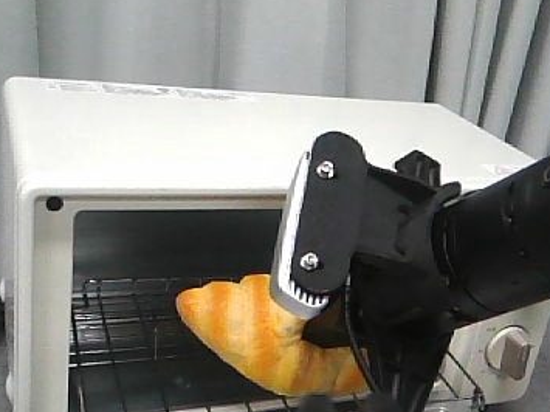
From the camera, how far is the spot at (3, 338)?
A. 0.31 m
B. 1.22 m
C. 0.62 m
C
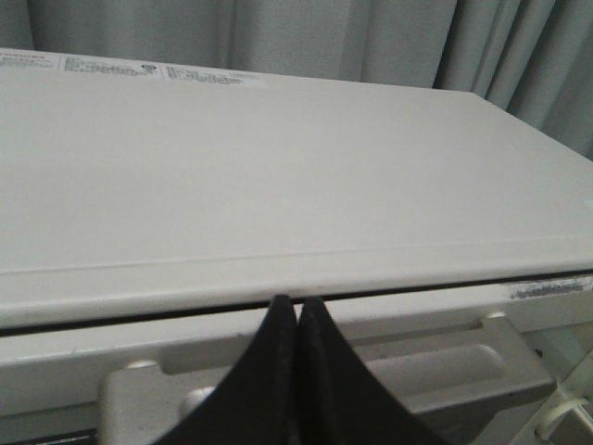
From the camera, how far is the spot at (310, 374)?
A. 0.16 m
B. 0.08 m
B
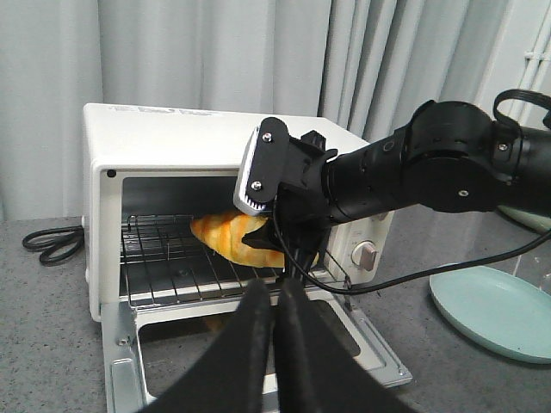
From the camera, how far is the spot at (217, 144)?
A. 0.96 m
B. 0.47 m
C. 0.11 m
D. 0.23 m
B
